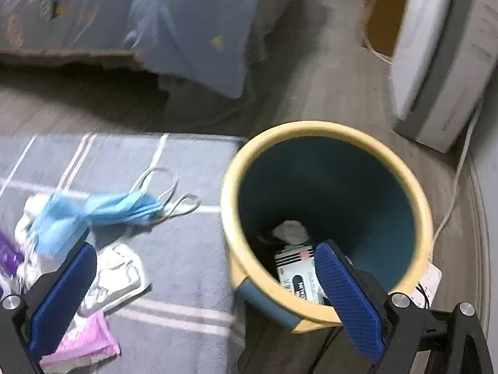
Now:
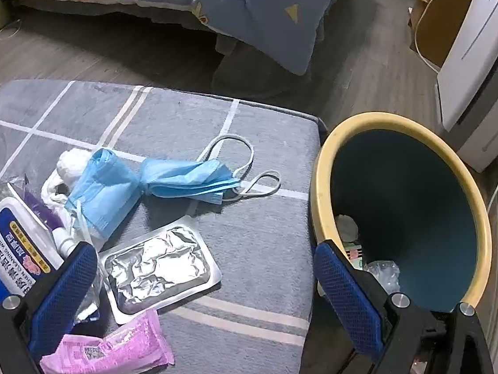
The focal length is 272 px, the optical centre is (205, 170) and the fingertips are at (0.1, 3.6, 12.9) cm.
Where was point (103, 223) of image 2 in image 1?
[56, 248]
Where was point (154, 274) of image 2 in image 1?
[98, 284]
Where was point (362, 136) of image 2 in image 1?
[277, 148]
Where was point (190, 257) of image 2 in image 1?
[126, 268]
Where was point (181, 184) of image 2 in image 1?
[113, 213]
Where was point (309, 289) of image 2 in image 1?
[227, 287]
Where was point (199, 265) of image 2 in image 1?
[132, 275]
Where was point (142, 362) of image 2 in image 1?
[96, 353]
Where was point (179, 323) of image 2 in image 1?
[122, 321]
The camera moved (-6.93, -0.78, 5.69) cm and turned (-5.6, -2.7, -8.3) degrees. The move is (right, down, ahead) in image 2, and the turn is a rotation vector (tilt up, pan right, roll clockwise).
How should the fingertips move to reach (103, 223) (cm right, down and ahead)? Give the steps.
Match in image 1: (56, 248)
Lens distortion: too large to triangulate
Depth by eye ≈ 21.5 cm
Right of the camera ≈ -8.6 cm
Down from the camera ≈ 4.5 cm
From the fingertips = (right, down, depth) - fingertips = (-8.6, 4.5, 21.5) - (0.1, 3.6, 12.9) = (-8.7, 0.9, 8.6) cm
Is that point where the fingertips would close? no
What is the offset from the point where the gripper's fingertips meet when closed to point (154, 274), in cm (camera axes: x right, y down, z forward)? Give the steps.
Match in image 1: (98, 284)
Lens distortion: too large to triangulate
Depth by eye ≈ 20.6 cm
Right of the camera ≈ -4.1 cm
Down from the camera ≈ 8.4 cm
From the fingertips = (right, down, depth) - fingertips = (-4.1, 8.4, 20.6) - (0.1, 3.6, 12.9) = (-4.2, 4.8, 7.7) cm
Is that point where the fingertips would close? no
